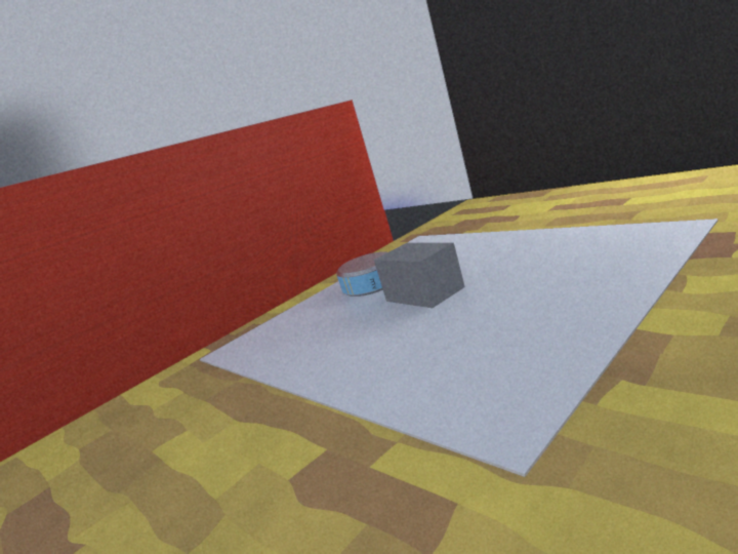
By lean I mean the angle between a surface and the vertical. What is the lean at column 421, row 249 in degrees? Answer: 90
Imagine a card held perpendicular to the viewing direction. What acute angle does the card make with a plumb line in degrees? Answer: 16
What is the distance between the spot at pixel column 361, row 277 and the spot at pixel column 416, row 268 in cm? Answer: 12.2
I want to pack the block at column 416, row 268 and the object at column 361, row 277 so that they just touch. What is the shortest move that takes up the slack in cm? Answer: 3.3
